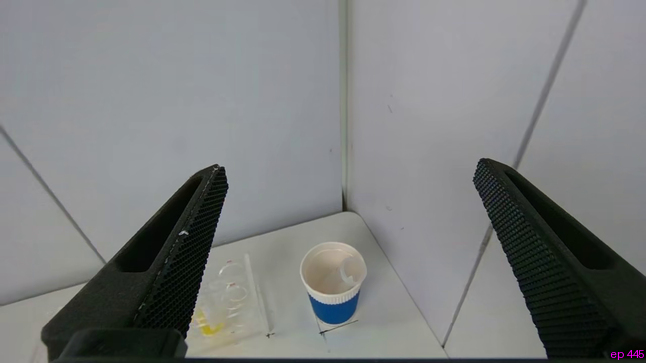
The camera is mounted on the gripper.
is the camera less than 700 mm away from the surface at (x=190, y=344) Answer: Yes
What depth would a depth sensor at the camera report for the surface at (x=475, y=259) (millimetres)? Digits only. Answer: 294
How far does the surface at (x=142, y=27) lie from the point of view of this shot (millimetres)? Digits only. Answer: 345
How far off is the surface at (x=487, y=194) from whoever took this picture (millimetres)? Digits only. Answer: 118
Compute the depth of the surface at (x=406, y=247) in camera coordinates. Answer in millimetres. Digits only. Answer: 431
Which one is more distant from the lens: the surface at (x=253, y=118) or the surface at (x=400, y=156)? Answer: surface at (x=253, y=118)
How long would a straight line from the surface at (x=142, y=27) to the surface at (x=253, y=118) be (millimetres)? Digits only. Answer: 161
